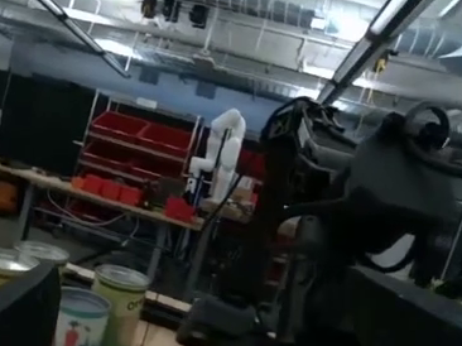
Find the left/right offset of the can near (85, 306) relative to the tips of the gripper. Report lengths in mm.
left by 101 mm
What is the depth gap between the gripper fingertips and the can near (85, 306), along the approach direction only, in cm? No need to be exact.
26 cm
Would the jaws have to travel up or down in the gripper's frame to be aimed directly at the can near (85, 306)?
down
